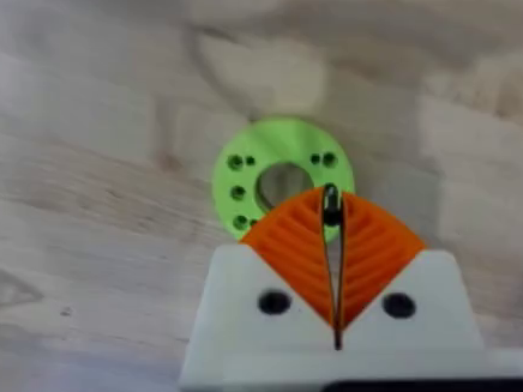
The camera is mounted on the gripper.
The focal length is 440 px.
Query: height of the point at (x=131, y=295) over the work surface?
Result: approximately 0mm
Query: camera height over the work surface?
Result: approximately 306mm
